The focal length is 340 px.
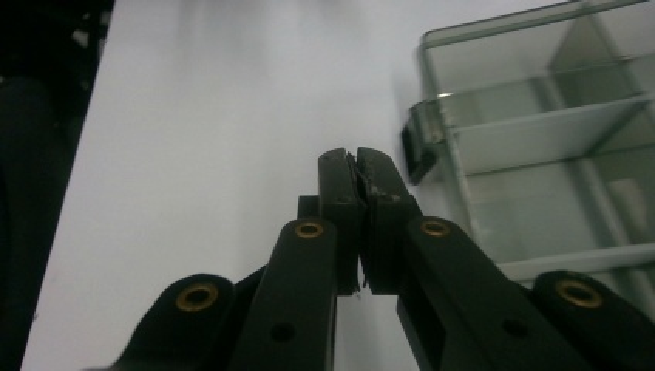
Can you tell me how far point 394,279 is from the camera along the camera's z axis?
8.3cm

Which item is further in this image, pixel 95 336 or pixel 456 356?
pixel 95 336

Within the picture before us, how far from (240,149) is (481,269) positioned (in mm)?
151

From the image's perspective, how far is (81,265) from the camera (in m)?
0.18

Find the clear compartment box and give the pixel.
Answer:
[539,139]

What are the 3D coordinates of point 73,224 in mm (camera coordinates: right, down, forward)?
(-145, 23, 190)

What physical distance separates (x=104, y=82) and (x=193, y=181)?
0.12 m

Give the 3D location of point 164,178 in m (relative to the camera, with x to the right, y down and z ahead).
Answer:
(-0.092, -0.004, 0.190)

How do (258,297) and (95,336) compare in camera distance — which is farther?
(95,336)

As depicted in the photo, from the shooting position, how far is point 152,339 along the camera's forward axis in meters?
0.05

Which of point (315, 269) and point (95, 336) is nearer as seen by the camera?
point (315, 269)

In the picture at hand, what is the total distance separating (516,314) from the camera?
0.171ft

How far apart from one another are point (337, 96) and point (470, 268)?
0.14m

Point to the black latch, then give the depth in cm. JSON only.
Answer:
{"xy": [417, 155], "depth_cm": 13.8}

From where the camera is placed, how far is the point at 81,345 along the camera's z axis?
158mm

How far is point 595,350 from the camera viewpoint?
0.158ft

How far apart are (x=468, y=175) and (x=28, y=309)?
0.796ft

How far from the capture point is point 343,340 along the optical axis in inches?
5.35

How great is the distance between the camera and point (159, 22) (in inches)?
9.97
